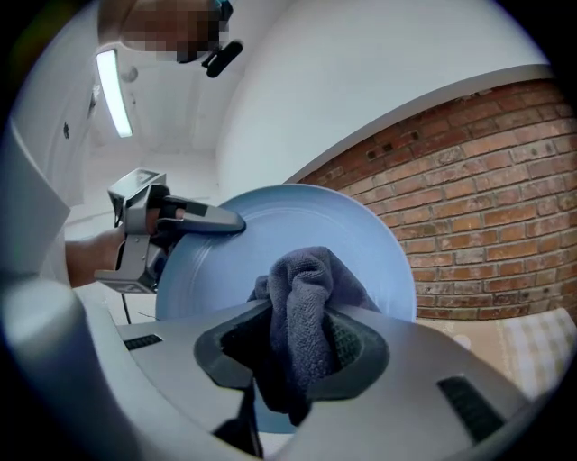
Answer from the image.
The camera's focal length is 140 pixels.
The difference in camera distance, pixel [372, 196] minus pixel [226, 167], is -119.2 cm.
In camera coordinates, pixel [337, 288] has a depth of 9.8 cm.
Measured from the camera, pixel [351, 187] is 61.9 cm away.
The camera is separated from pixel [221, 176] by 205.1 cm.
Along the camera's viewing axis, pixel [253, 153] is 104.7 cm out.
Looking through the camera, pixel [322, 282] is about 8.9 cm away.
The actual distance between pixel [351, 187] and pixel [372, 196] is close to 11.9 cm.
